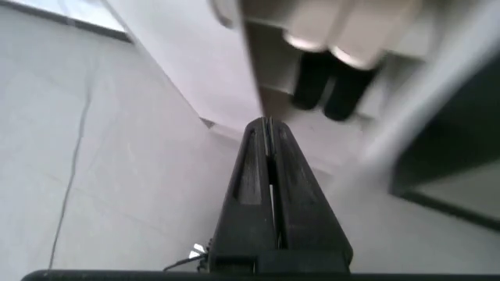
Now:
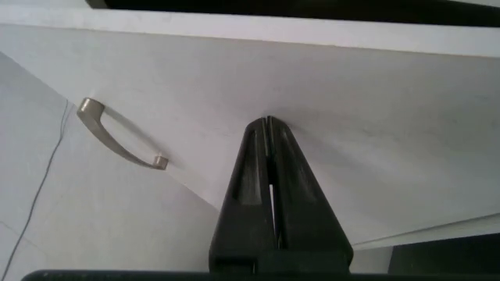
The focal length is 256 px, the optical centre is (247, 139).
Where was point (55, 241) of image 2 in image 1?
[99, 187]
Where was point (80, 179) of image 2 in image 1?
[113, 133]
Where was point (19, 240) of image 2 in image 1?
[68, 188]
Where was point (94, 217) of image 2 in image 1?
[132, 164]
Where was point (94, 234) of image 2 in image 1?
[134, 178]
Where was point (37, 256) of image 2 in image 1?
[86, 199]
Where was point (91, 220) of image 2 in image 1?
[128, 167]
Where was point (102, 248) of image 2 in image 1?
[142, 189]
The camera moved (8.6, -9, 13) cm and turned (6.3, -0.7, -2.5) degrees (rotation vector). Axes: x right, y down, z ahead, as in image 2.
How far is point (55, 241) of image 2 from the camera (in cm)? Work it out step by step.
Same point in image 1: (99, 187)
Lens distortion: small
With the camera's turn undone = (99, 187) rotated by (-6.3, 0.7, 2.5) degrees = (97, 210)
Disparity in x = 97 - 55 = 42 px
Pixels from centre = 97 - 247 = -150 px
Depth = (focal length × move right - pixels from centre × move ahead) / disparity = (256 × 8.6 - (-150) × 13) / 42 = (2201.6 - (-1950)) / 42 = 4151.6 / 42 = 98.8 cm
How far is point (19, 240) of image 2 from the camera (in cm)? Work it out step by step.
Same point in image 1: (68, 188)
Lens distortion: small
With the camera's turn undone = (68, 188) rotated by (-6.3, 0.7, 2.5) degrees = (65, 209)
Disparity in x = 65 - 19 = 46 px
Pixels from centre = 65 - 247 = -182 px
Depth = (focal length × move right - pixels from centre × move ahead) / disparity = (256 × 8.6 - (-182) × 13) / 46 = (2201.6 - (-2366)) / 46 = 4567.6 / 46 = 99.3 cm
